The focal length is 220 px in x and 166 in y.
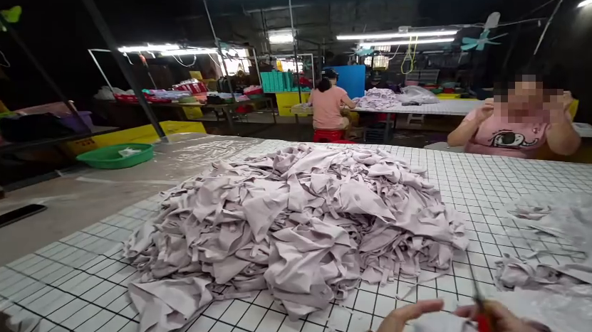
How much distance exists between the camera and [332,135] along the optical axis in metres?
2.382

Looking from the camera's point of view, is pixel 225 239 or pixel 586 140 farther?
pixel 586 140

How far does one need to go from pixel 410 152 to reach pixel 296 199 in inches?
35.16

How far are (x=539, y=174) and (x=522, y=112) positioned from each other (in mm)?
391

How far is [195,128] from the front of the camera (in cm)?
226.5

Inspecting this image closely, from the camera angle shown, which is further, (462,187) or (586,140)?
(586,140)

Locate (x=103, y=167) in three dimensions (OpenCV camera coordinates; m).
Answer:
(-0.901, 0.011, 1.246)

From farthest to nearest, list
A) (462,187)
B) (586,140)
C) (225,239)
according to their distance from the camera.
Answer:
(586,140)
(462,187)
(225,239)

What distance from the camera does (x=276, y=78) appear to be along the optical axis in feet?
17.097

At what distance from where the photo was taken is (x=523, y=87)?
87.5 cm

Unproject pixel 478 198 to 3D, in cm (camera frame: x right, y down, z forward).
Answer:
(64.9, 15.5, 69.7)

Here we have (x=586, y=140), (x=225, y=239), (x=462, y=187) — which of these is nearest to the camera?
(x=225, y=239)

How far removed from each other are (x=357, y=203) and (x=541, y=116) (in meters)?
1.074

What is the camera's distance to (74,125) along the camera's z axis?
2136 millimetres

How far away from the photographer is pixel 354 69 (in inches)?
110.72

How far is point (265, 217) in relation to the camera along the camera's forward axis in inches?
20.08

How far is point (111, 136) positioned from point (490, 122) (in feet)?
8.979

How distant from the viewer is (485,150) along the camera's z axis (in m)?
1.068

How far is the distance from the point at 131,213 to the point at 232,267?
1.834ft

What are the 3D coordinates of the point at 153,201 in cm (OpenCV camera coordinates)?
(-52.3, 18.0, 94.0)

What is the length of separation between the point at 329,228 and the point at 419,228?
0.709 feet

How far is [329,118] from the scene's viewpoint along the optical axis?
2266 millimetres
